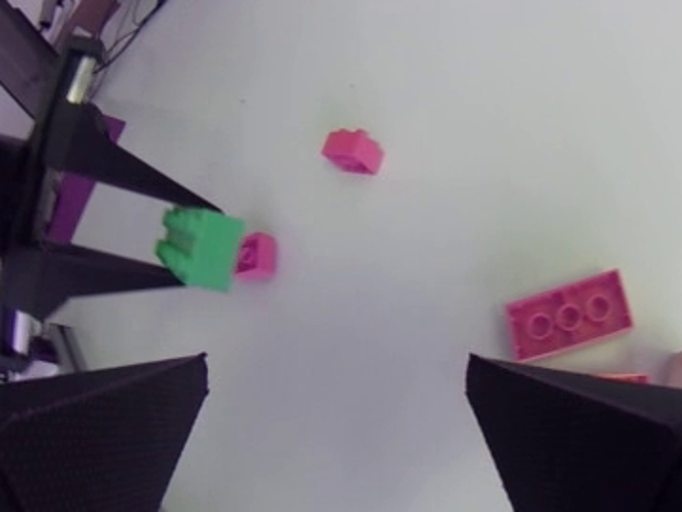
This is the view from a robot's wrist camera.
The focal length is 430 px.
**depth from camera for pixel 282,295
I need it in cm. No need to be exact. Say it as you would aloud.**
Thirty-three centimetres.

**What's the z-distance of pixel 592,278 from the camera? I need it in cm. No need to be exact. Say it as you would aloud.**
Nineteen centimetres.

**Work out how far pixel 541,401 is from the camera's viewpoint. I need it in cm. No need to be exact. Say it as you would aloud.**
Eight centimetres.

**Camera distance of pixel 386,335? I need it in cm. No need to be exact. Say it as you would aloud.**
Twenty-seven centimetres.

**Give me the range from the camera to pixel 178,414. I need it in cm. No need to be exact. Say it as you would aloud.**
Nine centimetres.

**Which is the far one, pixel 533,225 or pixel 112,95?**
Pixel 112,95.

